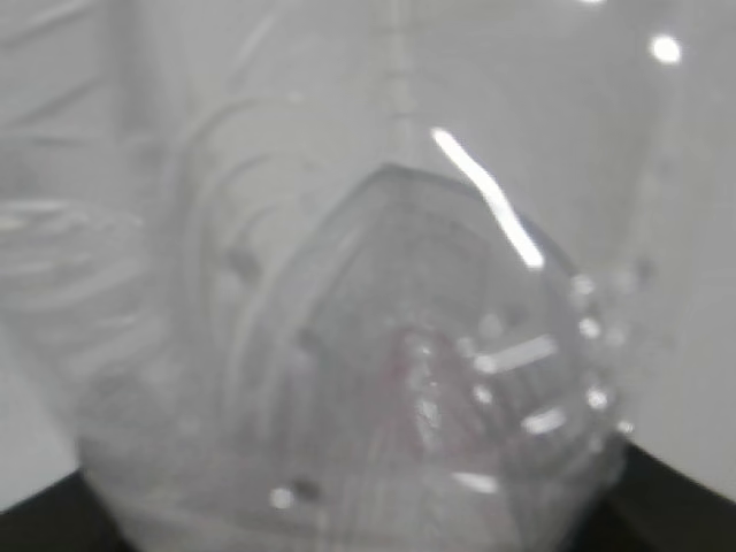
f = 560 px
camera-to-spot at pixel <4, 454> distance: 28.2 cm
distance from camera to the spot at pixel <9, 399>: 28.4 cm
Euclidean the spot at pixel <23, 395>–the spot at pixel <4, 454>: 3.0 cm
